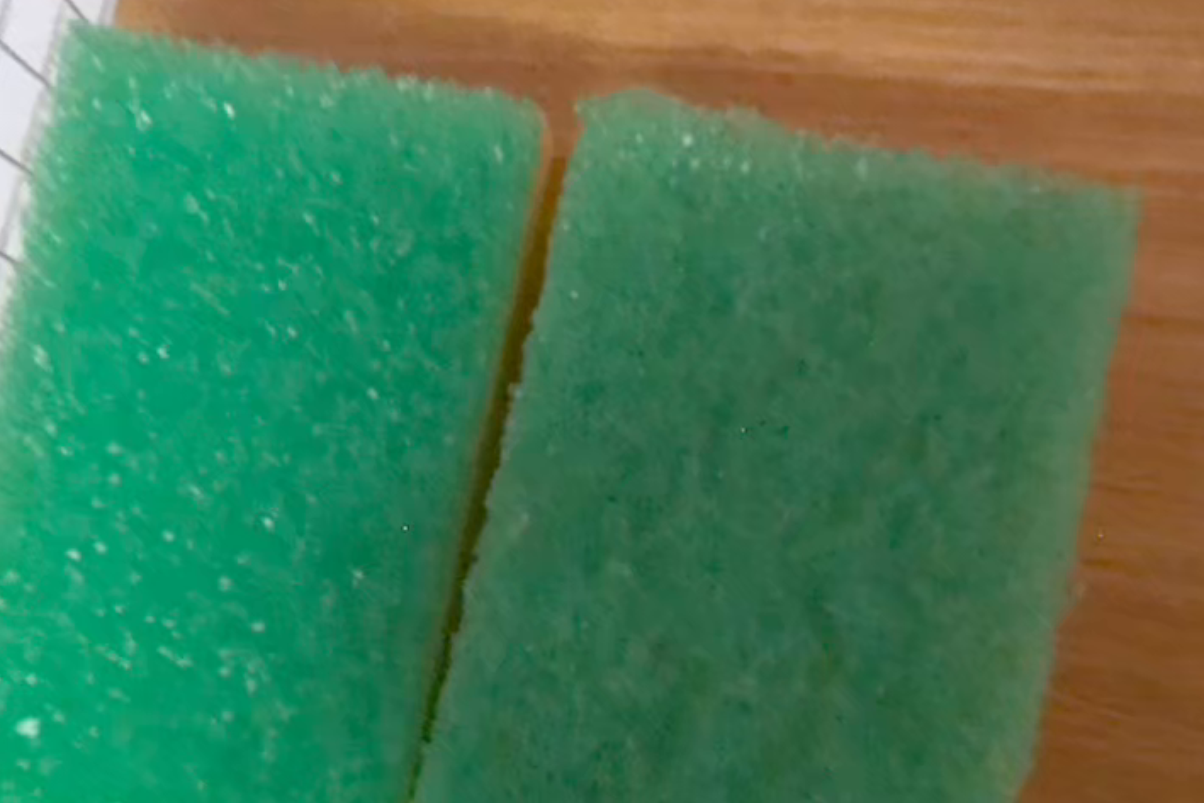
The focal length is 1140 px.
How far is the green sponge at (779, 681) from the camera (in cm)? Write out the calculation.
Actual span ≈ 6.7 cm
Edges: (464, 615), (1032, 735)
Span in the image = √((1032 - 464)² + (735 - 615)²) = 581 px
Depth = focal length · actual span / span in the image = 1140 · 6.7 / 581 = 13.1 cm
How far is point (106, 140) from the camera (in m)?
0.161
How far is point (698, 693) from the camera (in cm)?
13.8
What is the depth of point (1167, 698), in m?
0.144
